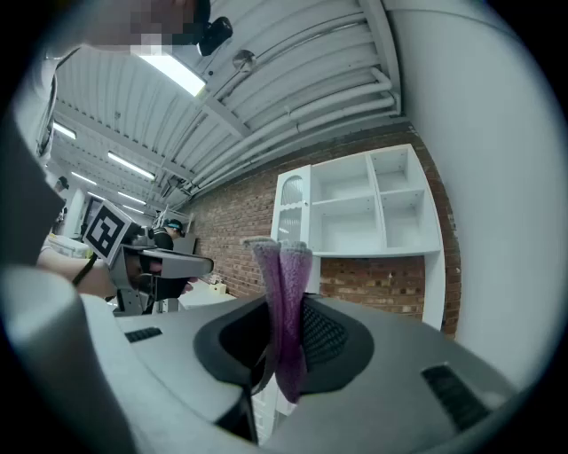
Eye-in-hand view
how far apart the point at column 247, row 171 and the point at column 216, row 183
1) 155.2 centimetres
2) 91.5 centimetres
2
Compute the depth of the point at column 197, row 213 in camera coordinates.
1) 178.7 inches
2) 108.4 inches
2
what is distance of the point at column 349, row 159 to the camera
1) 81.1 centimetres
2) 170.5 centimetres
1
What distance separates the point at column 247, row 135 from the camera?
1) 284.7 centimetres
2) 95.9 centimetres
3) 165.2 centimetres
3
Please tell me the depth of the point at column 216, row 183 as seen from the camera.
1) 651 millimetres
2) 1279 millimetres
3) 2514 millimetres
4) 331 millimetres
3
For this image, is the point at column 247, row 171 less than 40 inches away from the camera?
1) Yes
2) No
2
